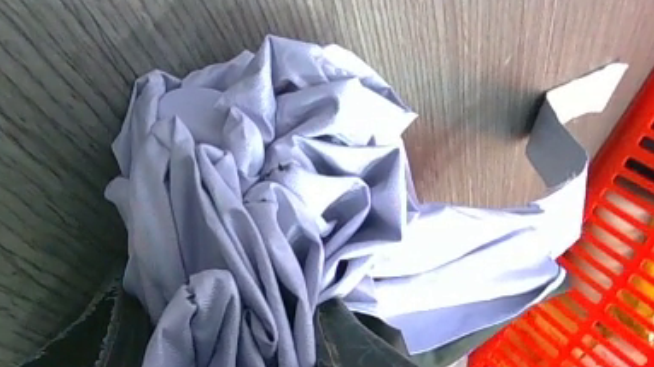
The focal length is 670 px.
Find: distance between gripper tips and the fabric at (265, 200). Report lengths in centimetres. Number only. 4.0
